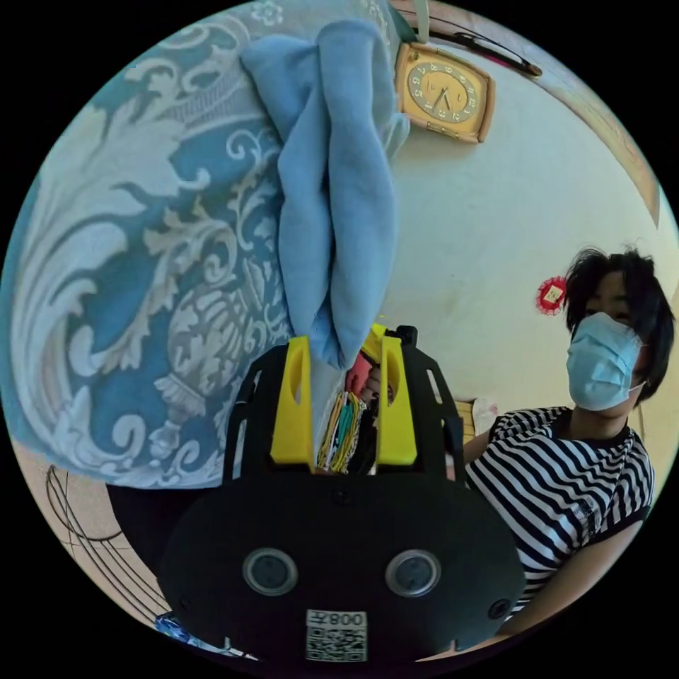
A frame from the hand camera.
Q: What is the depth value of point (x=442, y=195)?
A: About 57.6 cm
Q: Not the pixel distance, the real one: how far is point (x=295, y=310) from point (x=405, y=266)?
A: About 88.9 cm
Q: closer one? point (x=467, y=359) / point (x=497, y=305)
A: Point (x=497, y=305)
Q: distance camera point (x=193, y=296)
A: About 7.3 cm
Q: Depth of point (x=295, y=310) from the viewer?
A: About 16.5 cm
